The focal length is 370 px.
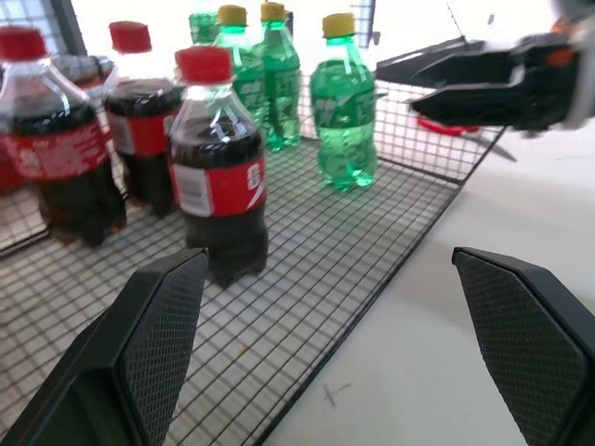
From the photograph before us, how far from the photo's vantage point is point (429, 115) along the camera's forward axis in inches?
10.59

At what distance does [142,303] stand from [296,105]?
1.315ft

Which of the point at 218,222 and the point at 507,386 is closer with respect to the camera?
the point at 507,386

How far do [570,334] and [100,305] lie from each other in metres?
0.26

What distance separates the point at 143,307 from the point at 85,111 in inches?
9.42

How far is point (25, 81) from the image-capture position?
23.6 centimetres

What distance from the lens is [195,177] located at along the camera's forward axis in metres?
0.22

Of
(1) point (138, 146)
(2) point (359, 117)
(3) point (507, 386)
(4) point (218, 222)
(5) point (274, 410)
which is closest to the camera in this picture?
(3) point (507, 386)

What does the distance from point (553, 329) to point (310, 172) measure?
359 millimetres

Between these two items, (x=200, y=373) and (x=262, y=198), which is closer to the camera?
(x=200, y=373)

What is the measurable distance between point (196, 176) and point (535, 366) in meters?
0.19

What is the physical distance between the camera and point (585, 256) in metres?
0.30

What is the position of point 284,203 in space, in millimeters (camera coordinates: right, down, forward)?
(-12, -21, 363)

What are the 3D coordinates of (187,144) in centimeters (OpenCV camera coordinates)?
(-6.4, -4.7, 21.5)

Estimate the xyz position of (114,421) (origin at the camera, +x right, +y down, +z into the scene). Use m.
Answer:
(-0.030, 0.033, 0.060)

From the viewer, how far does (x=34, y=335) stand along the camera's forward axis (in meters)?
0.23

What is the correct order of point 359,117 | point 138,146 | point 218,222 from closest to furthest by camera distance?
1. point 218,222
2. point 138,146
3. point 359,117

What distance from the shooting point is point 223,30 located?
357mm

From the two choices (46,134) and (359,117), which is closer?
(46,134)

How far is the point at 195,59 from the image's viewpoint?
202 millimetres

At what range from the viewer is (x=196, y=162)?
216 mm

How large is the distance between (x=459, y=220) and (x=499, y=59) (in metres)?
0.14

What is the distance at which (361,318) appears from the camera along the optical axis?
0.25m
